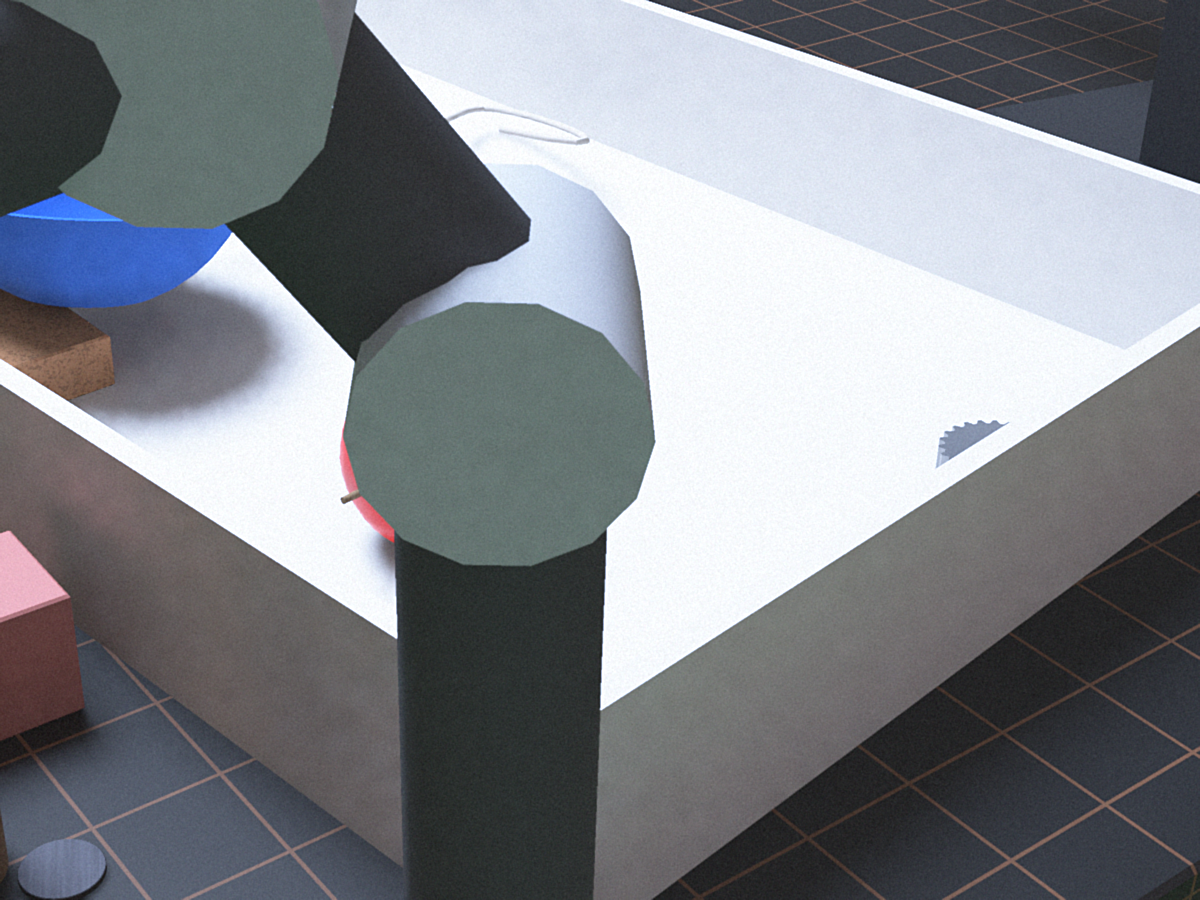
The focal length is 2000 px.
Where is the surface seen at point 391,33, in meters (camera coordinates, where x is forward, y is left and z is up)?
(1.023, 0.107, 0.213)

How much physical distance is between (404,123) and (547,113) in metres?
0.64

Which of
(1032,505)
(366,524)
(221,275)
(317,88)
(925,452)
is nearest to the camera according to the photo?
(317,88)

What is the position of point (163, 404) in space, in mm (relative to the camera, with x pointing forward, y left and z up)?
(723, 158, 16)

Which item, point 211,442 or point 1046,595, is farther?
point 211,442

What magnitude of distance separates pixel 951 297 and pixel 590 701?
1.512 feet

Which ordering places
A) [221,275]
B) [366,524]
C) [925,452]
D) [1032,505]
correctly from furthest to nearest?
[221,275], [925,452], [366,524], [1032,505]

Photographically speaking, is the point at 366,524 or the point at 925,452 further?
the point at 925,452

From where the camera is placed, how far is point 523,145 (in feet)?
3.08

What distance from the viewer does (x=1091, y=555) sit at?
0.65 m

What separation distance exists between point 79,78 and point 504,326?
0.08 meters

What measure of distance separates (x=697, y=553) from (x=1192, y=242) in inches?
9.36

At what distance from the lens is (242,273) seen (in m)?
0.82

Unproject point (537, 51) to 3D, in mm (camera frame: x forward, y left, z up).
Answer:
(952, 30, 190)

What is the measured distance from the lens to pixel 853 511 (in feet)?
2.22

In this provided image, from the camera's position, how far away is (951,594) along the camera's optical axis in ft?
1.91

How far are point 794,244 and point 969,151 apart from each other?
3.59 inches

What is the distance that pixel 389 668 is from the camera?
0.49m

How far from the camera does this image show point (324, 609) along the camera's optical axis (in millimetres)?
506

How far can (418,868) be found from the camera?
1.355 feet

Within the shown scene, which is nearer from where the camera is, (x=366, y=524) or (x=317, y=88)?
(x=317, y=88)

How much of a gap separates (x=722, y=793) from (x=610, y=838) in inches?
1.79

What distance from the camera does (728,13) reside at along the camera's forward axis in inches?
44.06
